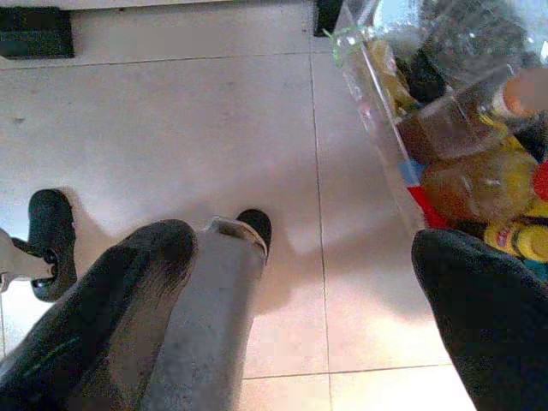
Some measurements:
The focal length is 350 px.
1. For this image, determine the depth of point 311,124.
It's about 61.0 cm away.
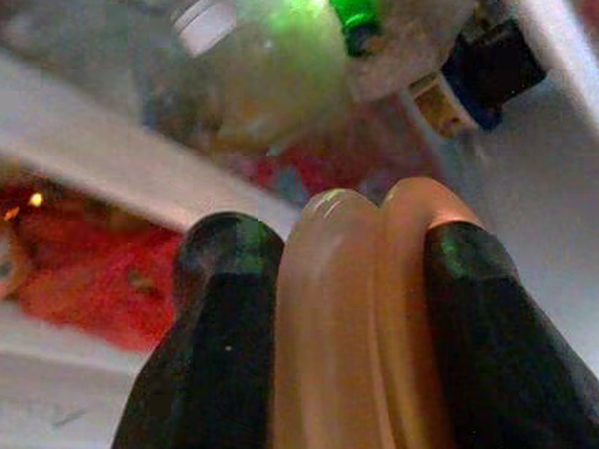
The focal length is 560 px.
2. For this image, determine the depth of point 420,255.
It's about 8.5 cm away.
